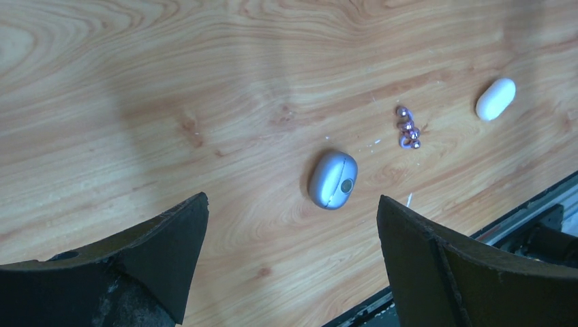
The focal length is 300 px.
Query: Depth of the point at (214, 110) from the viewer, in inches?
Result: About 10.4 in.
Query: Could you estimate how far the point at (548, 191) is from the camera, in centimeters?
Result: It's 56.2 cm away.
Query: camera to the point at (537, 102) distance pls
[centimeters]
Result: I'd say 47.5 cm.
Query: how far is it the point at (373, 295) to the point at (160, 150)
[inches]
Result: 13.3 in or so.
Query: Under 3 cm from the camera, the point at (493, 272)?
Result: Nope
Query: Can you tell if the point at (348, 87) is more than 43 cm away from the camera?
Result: Nope
